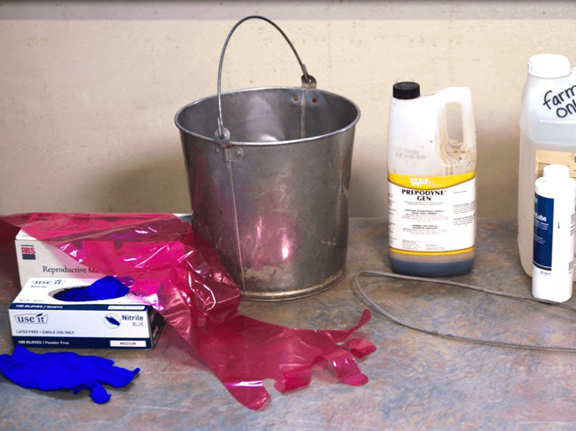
Give the depth of the blue nitrile glove at (64, 371) relative to the camera. 1.59 metres.
Find the depth of the galvanized metal bucket. 1.70 metres.
What depth would a depth sensor at the camera report for the small white squeeze bottle at (553, 235)? 1.71 metres.
Find the distance between point (563, 167) and the camera. 1.71 metres.
Camera-to-point (315, 194) range? 1.74 metres.
Give the depth of point (231, 157) relative to the camera. 1.68 metres.
So how far is the small white squeeze bottle at (553, 235) from the blue nitrile glove at (64, 371)? 0.68 metres.
